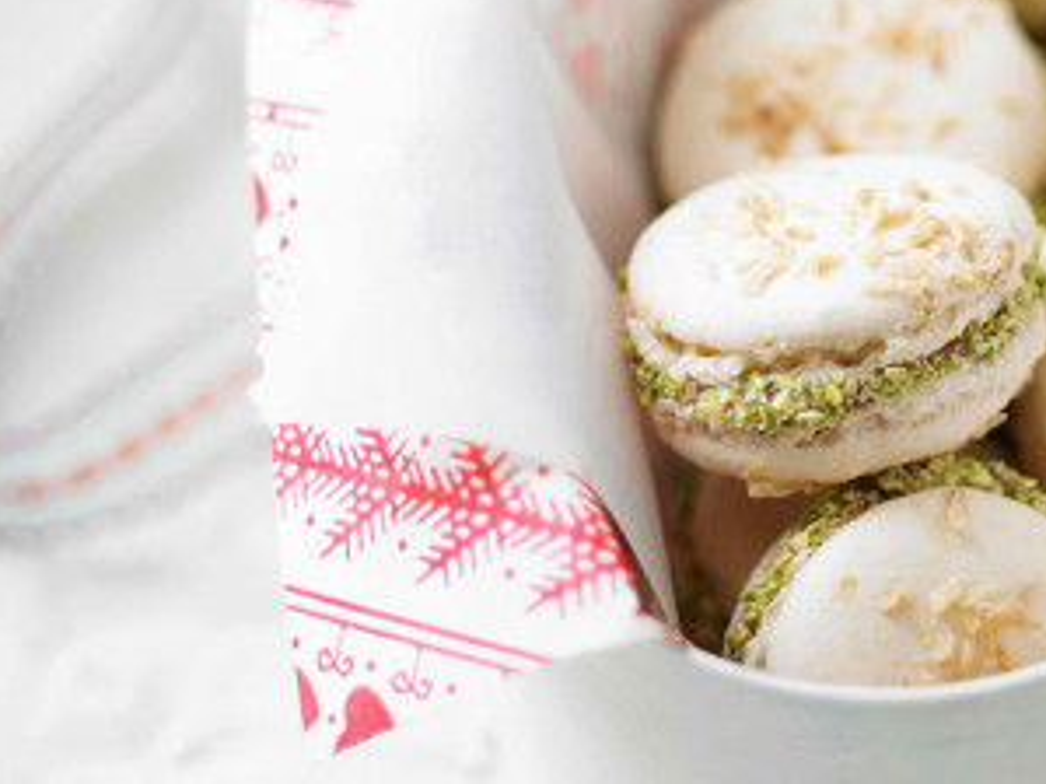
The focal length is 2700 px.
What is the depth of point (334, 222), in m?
0.267
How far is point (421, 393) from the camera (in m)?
0.257
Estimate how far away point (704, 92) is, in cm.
31.5
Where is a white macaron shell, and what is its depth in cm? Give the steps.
Location: (858, 75)
Opposite edges: (669, 82), (1044, 71)
Size in pixels = √((1044 - 669)² + (82 - 71)²) = 375 px
Actual size ≈ 4.4 cm
Distance = focal length · actual size / size in pixels = 2700 · 4.4 / 375 = 31.7 cm
